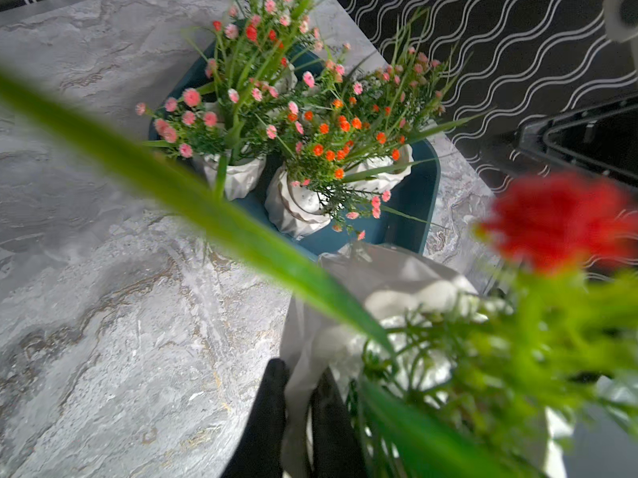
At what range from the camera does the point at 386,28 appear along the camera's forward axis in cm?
54.4

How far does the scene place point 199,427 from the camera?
0.936 feet

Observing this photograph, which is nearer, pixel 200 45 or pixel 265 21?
pixel 265 21

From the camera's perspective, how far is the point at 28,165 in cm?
27.0

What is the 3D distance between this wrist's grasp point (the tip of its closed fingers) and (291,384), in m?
0.014

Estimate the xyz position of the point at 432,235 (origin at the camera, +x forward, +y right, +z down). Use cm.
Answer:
(47.7, 19.5, -0.7)

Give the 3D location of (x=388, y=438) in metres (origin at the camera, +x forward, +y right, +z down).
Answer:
(0.082, 0.020, 0.054)

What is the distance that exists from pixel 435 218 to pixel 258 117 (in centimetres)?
37.3

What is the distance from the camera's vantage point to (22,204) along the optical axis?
10.30 inches

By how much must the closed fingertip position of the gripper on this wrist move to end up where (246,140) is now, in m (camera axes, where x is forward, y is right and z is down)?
(0.140, -0.061, -0.131)

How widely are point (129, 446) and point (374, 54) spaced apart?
2.185 feet

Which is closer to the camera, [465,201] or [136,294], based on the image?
[136,294]

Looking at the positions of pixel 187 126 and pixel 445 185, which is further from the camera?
pixel 445 185

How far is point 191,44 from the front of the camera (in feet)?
1.225

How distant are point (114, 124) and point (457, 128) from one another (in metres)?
0.609

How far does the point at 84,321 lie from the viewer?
0.263 meters

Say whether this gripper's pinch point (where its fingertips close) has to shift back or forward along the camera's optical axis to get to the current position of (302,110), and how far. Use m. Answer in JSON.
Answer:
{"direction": "forward", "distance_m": 0.146}

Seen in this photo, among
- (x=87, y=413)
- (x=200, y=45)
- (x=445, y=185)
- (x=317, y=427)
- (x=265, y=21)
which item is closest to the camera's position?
(x=317, y=427)

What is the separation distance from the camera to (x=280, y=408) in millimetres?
80

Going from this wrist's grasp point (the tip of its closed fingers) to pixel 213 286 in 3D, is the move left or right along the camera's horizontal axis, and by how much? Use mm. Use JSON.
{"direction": "left", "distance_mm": 124}

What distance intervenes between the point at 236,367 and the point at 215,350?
0.101ft

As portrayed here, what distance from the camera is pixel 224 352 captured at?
0.309m

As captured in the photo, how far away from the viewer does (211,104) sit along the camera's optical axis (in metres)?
0.217

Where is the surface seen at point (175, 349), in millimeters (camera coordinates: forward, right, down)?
(290, -160, 114)

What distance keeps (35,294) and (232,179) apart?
0.730ft

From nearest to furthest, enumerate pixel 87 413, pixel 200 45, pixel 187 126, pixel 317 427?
1. pixel 317 427
2. pixel 187 126
3. pixel 87 413
4. pixel 200 45

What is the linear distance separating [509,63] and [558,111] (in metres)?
0.105
